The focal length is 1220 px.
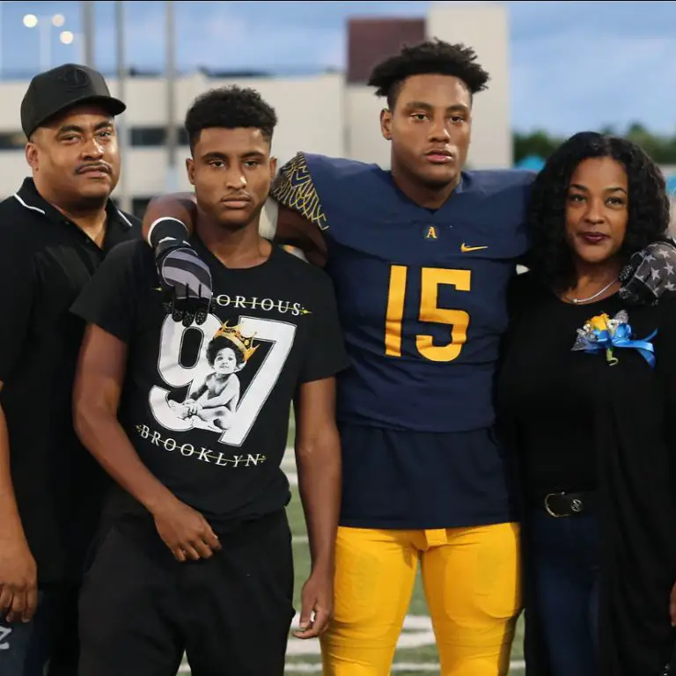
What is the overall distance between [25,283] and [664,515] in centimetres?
165

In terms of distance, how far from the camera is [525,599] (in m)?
3.21

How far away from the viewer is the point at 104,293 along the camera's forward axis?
109 inches

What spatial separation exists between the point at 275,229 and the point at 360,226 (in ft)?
0.73

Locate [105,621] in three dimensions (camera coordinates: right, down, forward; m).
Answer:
(-0.52, 0.63, 2.71)

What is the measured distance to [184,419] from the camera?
9.11 feet

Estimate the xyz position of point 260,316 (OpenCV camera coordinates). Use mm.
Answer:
(-182, -50, 2842)

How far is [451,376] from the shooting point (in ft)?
10.4

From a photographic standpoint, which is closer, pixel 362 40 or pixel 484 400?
pixel 484 400

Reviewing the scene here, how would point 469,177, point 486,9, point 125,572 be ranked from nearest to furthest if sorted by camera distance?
point 125,572
point 469,177
point 486,9

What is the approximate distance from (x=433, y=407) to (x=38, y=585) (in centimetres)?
108

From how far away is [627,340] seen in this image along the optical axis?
9.83ft

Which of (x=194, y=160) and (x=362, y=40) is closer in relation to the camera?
(x=194, y=160)

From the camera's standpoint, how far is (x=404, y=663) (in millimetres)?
4523

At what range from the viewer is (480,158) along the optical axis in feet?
124

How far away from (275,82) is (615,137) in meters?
30.8

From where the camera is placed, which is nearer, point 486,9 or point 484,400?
point 484,400

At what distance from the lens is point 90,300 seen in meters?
2.76

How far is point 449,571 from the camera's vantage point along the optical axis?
3164 millimetres

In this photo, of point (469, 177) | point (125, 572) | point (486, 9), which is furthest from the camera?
point (486, 9)

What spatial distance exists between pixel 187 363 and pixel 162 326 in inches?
4.0

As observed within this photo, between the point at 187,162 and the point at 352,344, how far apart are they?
2.12 ft

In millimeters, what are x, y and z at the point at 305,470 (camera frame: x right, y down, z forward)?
(-79, 325, 2990)
